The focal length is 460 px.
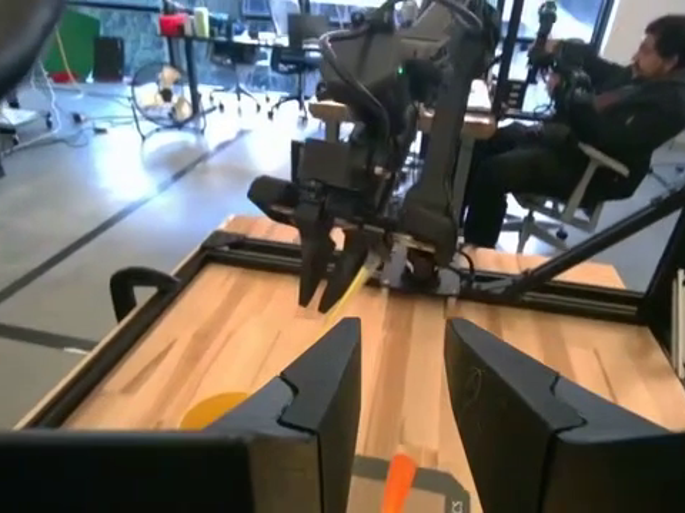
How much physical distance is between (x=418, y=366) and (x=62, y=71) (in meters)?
5.208

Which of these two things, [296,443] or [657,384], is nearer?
[296,443]

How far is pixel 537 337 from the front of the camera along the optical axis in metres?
0.658

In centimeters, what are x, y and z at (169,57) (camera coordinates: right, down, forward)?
(-159.8, -183.9, 434.5)

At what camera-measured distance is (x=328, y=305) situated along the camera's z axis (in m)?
0.398

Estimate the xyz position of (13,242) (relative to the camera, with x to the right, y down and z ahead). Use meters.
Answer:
(-1.750, -0.071, 2.525)

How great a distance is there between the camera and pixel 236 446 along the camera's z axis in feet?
0.115

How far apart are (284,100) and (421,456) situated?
4.398 m

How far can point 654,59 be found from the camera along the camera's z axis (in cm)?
182.0

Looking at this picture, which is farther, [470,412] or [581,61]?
[581,61]

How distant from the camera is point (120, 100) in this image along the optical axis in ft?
15.061

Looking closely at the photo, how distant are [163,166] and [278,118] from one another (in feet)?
4.841

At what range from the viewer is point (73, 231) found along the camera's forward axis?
104.16 inches

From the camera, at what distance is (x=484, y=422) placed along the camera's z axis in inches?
3.16

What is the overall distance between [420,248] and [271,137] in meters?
4.075

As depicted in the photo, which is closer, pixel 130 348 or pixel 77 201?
pixel 130 348

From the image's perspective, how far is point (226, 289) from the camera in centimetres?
73.7
